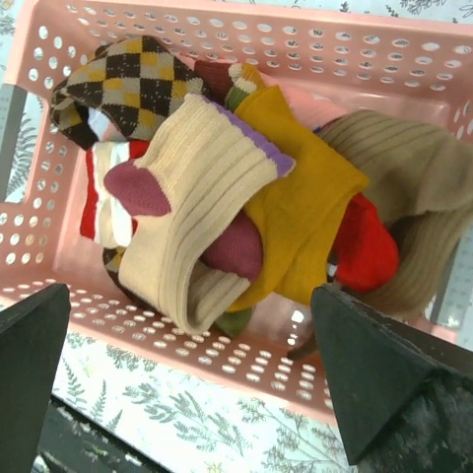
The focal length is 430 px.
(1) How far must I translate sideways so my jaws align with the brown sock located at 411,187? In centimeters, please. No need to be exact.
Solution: right by 12 cm
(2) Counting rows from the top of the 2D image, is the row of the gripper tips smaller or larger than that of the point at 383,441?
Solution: smaller
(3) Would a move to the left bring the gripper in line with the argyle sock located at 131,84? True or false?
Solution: true
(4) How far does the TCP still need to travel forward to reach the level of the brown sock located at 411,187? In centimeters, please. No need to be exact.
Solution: 9 cm
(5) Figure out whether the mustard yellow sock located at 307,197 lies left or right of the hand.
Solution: right
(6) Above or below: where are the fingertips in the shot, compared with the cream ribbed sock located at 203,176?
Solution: below
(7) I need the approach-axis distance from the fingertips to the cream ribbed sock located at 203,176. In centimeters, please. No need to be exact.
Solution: 10 cm
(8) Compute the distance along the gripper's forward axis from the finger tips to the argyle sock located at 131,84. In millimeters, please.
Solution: 172 mm
